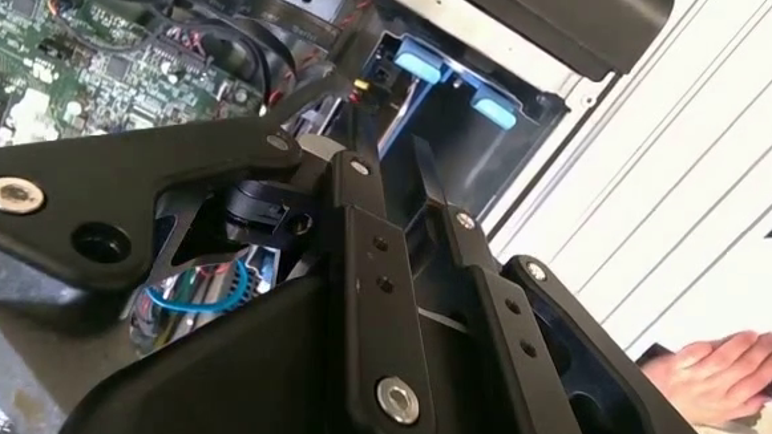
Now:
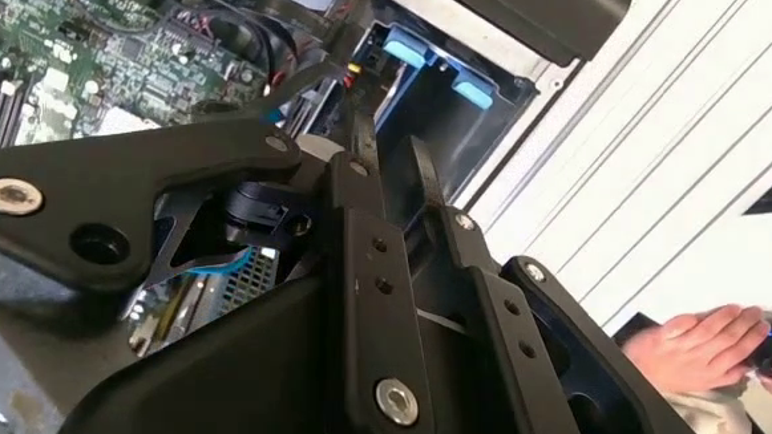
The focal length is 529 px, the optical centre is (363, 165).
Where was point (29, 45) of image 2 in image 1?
[7, 64]
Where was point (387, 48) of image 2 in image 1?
[398, 61]
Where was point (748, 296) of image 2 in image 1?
[764, 325]
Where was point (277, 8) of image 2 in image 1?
[276, 13]
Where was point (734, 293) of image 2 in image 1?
[750, 322]
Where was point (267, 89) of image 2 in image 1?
[263, 109]
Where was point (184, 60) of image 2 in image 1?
[173, 79]
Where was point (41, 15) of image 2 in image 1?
[20, 32]
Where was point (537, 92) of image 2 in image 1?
[567, 109]
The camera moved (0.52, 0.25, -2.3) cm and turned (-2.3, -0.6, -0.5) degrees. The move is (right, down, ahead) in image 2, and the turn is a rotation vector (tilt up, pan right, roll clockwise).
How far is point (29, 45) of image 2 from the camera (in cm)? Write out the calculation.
In image 1: (7, 64)
Lens distortion: small
Corrected for the turn = (7, 64) rotated by (2.3, 0.6, 0.5) degrees = (13, 39)
Shift in x = 13 − 29 = -16 px
Pixels from centre = 13 − 363 = -350 px
Depth = (focal length × move right − pixels from centre × move ahead) ÷ shift = (529 × 0.52 − (-350) × (-2.3)) ÷ (-16) = (275.08 − 805) ÷ (-16) = -529.92 ÷ (-16) = 33.1 cm
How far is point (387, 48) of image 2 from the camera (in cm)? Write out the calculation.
In image 1: (398, 61)
Lens distortion: small
Corrected for the turn = (398, 61) rotated by (2.3, 0.6, 0.5) degrees = (405, 39)
Shift in x = 405 − 387 = 18 px
Pixels from centre = 405 − 363 = 42 px
Depth = (focal length × move right − pixels from centre × move ahead) ÷ shift = (529 × 0.52 − 42 × (-2.3)) ÷ 18 = (275.08 − (-96.6)) ÷ 18 = 371.68 ÷ 18 = 20.6 cm
